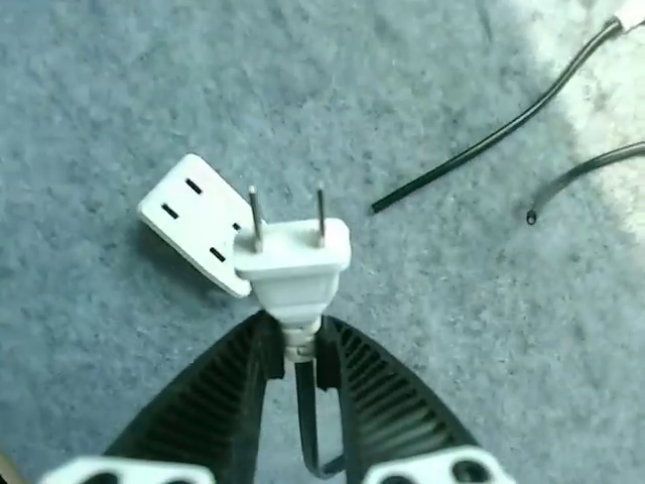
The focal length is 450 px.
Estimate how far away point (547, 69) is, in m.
0.194
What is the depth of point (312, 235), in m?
0.101
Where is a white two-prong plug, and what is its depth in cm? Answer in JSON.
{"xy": [292, 262], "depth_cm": 9.8}
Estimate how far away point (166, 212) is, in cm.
16.0
